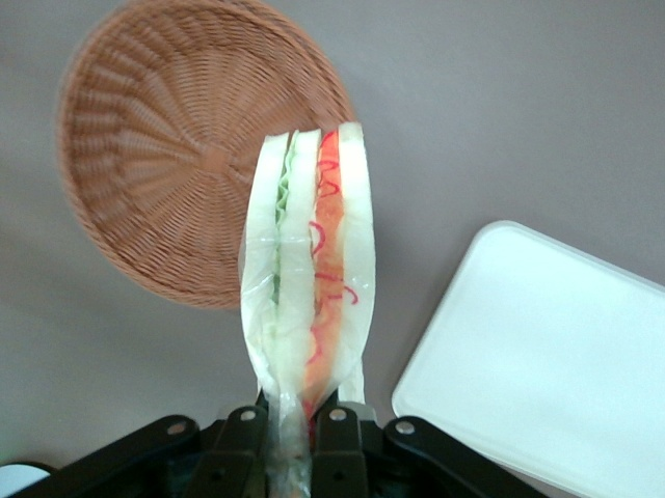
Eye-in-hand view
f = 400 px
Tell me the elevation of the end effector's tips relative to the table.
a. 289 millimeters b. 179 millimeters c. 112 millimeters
a
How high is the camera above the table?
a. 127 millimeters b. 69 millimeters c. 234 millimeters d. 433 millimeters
d
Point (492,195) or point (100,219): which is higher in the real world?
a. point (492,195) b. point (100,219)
b
